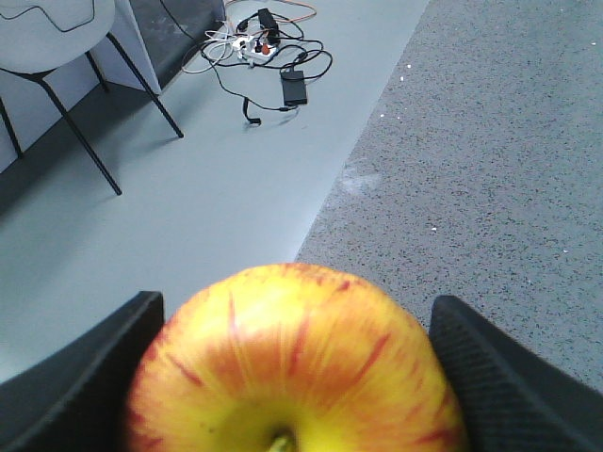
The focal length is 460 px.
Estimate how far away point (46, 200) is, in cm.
173.7
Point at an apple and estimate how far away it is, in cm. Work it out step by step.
Location: (287, 357)
Opposite edges: (142, 357), (435, 357)
Size in pixels = 435 - 142 = 293 px
Actual size: about 6.0 cm
Distance = focal length * actual size / size in pixels = 460 * 6.0 / 293 = 9.4 cm
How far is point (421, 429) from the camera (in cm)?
8.4
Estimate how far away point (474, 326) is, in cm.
9.5
